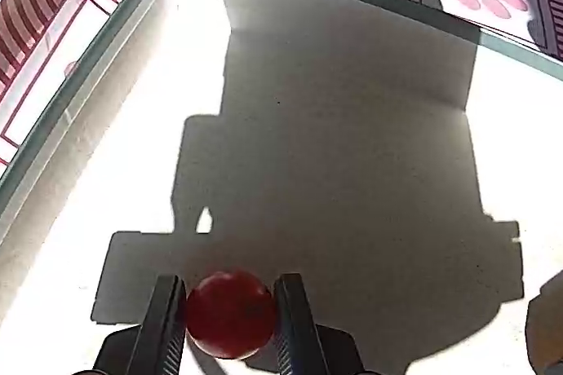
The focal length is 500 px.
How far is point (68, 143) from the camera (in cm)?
13.5
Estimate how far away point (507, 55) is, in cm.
14.3
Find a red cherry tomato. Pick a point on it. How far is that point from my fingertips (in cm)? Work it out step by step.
Where the fingertips would meet: at (228, 291), depth ≈ 13.1 cm
Red cherry tomato: at (231, 315), depth ≈ 11.0 cm
Forward = object depth - fingertip depth = 11.0 - 13.1 = -2.1 cm
Right of the fingertips ≈ 0.1 cm
Down from the fingertips ≈ 0.0 cm
Distance = sqrt(forward^2 + right^2 + down^2) = sqrt((-2.1)^2 + 0.1^2 + 0.0^2) = 2.1 cm
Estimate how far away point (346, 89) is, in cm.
16.6
